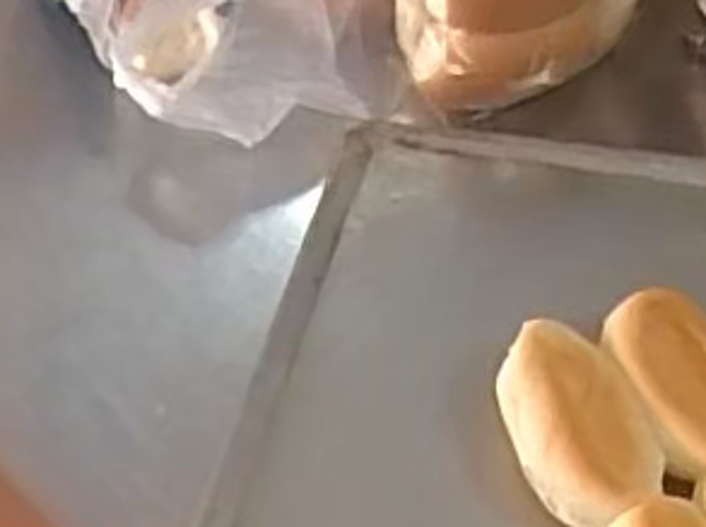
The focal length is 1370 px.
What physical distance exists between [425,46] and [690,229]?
0.145 m

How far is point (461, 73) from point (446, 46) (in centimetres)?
1.4

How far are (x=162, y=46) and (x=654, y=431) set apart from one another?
322mm

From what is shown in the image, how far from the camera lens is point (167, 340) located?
57.2 cm

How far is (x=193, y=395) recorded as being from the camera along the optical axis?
0.547 meters

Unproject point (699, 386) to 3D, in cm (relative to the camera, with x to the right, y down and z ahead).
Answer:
(12.5, 4.4, 48.5)

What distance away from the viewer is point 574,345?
501 mm

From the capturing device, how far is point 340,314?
0.558 meters

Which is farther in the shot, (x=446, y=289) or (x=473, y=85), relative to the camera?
(x=473, y=85)

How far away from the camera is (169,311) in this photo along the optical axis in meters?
0.584

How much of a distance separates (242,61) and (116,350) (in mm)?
142

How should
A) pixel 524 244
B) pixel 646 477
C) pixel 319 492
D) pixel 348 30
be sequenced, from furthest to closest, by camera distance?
pixel 348 30 > pixel 524 244 > pixel 319 492 > pixel 646 477

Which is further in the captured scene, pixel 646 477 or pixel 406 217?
pixel 406 217

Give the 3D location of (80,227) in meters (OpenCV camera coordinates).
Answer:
(-0.121, -0.016, 0.627)

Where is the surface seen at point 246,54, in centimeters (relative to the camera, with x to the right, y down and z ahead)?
(-4.6, -9.3, 61.7)

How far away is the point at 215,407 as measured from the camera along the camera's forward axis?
542 millimetres

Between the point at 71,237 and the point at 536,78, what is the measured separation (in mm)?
220

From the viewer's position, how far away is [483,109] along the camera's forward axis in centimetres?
62.7

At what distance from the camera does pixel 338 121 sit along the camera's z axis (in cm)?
64.1

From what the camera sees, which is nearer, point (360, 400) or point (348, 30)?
point (360, 400)

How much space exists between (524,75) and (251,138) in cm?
12.7

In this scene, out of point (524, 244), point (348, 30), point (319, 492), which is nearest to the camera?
point (319, 492)

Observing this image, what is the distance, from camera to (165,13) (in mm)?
659
